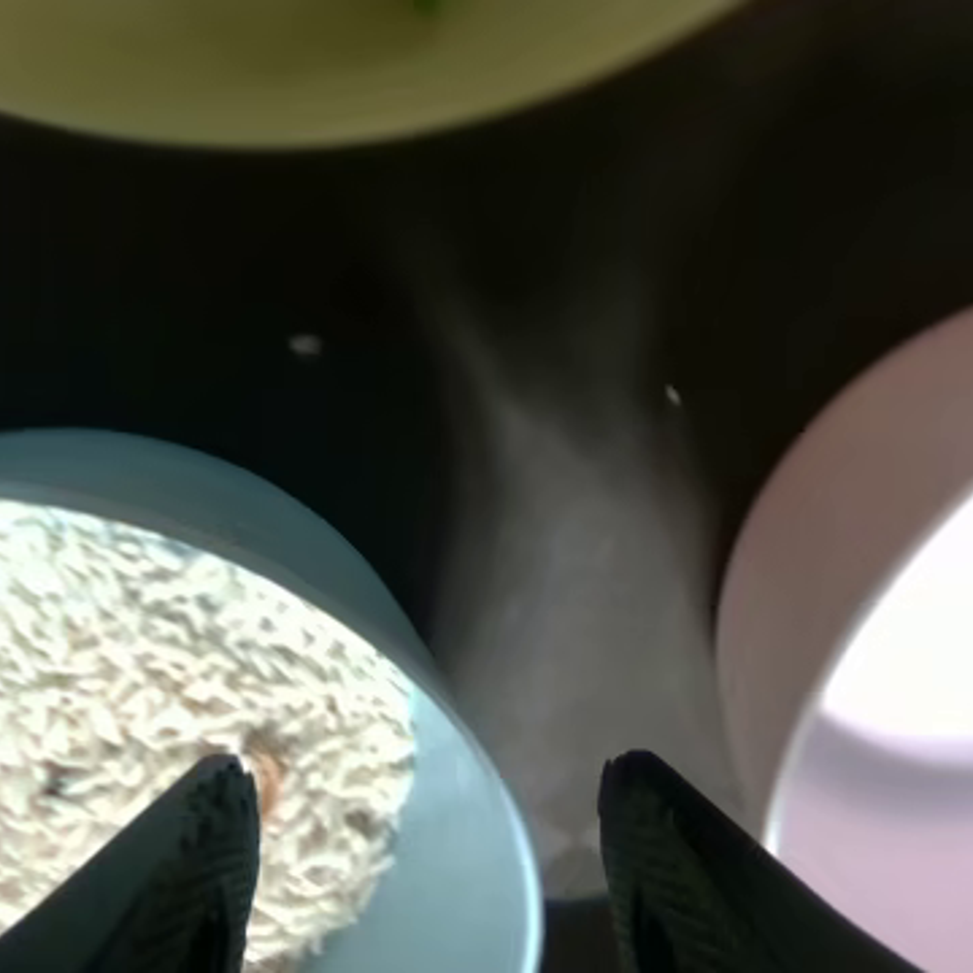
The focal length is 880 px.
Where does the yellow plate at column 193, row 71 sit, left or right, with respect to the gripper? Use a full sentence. To grasp the yellow plate at column 193, row 71, the jaws have to slide left.
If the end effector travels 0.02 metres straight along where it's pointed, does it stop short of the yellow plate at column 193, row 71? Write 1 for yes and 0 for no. 1
